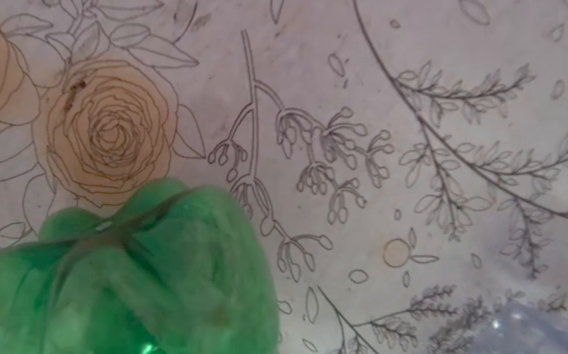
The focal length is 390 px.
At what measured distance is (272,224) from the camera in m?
0.123

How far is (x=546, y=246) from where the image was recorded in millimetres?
157

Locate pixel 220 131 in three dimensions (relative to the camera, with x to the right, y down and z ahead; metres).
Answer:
(-0.019, -0.012, 0.113)

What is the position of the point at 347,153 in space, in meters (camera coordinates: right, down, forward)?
(0.017, -0.006, 0.128)

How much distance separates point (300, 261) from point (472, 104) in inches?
2.64

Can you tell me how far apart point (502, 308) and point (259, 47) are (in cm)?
11.4

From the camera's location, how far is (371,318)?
14.0cm

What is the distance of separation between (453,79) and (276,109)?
5.3 centimetres

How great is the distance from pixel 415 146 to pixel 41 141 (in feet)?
0.362

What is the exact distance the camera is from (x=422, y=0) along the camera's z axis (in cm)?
12.8

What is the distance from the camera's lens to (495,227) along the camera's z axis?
14.9 cm

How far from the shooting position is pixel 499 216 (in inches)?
5.85

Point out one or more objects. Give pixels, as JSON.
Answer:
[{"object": "green bottle", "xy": [126, 306]}]

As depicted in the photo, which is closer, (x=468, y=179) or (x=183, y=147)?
(x=183, y=147)

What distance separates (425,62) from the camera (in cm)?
13.2

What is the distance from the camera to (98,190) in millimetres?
103

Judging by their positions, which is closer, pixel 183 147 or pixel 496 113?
pixel 183 147
